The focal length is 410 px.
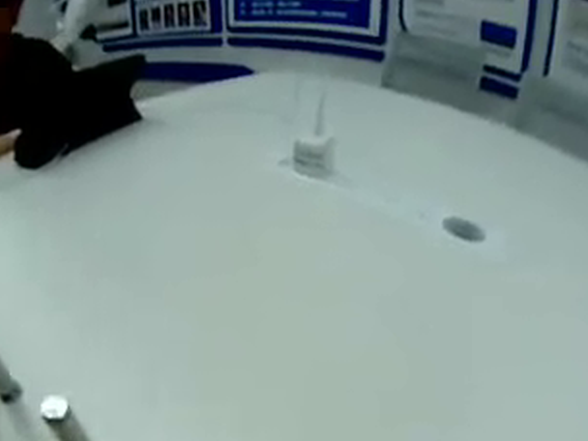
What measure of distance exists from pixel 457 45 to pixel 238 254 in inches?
69.24

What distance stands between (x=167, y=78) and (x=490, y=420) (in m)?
3.518

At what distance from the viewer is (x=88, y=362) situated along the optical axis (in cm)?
20.5

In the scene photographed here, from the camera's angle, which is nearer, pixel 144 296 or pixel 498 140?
pixel 144 296

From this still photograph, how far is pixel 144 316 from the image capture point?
0.793ft

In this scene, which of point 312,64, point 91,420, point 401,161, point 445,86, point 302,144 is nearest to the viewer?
point 91,420

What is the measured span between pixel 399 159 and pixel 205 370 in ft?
1.272

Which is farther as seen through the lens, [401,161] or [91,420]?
[401,161]

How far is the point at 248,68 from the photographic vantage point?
270.4 cm

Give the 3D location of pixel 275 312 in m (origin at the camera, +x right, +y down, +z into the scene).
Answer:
(-0.011, 0.058, 0.251)

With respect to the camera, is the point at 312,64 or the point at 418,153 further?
the point at 312,64

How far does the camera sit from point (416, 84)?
176.7 centimetres

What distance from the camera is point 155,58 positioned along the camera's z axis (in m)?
3.262

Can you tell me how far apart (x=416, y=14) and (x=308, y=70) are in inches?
31.41

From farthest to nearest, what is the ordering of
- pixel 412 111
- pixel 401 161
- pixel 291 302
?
pixel 412 111
pixel 401 161
pixel 291 302

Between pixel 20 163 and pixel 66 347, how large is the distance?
42.6 centimetres

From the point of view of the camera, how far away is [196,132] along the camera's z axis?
0.578 meters

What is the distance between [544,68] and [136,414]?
6.691ft

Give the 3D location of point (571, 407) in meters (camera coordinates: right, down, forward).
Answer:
(0.175, 0.100, 0.188)

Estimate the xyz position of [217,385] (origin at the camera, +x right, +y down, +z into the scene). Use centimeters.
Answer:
(-4.0, 8.6, 19.8)

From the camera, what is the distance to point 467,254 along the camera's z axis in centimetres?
32.5

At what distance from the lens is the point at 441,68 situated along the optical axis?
168.6cm

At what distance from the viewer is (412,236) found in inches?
13.46
